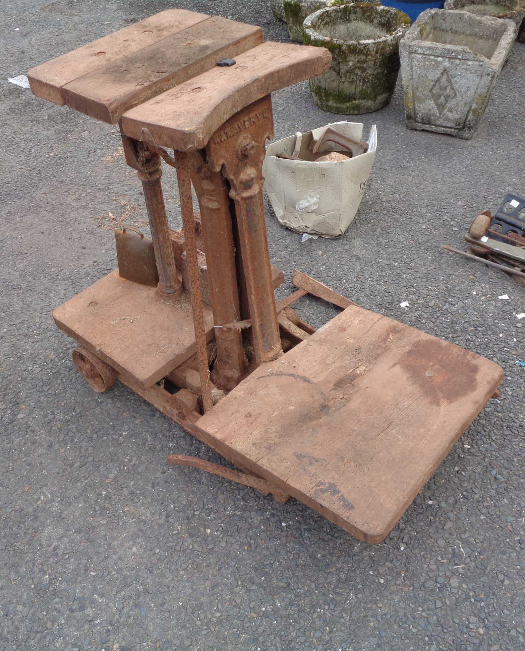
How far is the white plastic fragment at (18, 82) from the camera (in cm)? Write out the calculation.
Opposite edges: (8, 81), (28, 81)
True span ≈ 22.0 cm
Span in the image = 28 − 8 = 20 px
Focal length ≈ 570 px
Depth = focal length × true span / span in the image = 570 × 22.0 / 20 = 627.0 cm
